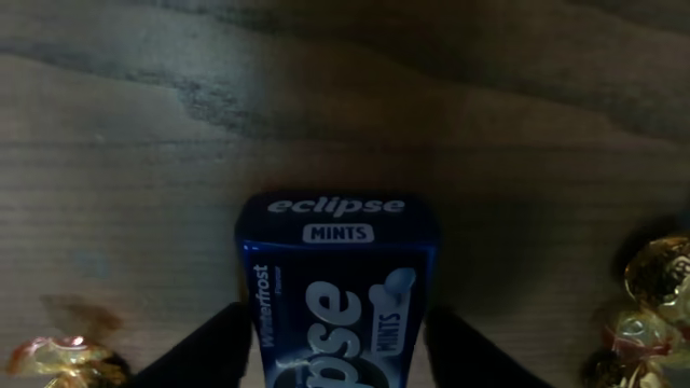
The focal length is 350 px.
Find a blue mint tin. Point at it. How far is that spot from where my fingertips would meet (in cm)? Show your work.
Where the fingertips would meet: at (344, 306), depth ≈ 9.9 cm
Blue mint tin: at (336, 281), depth ≈ 7.1 cm
Forward = object depth - fingertip depth = 7.1 - 9.9 = -2.8 cm
Right of the fingertips ≈ -0.2 cm
Down from the fingertips ≈ -1.3 cm
Total distance = √(forward² + right² + down²) = √((-2.8)² + (-0.2)² + (-1.3)²) = 3.1 cm
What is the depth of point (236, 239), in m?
0.07
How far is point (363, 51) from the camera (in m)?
0.07
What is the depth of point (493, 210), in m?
0.09
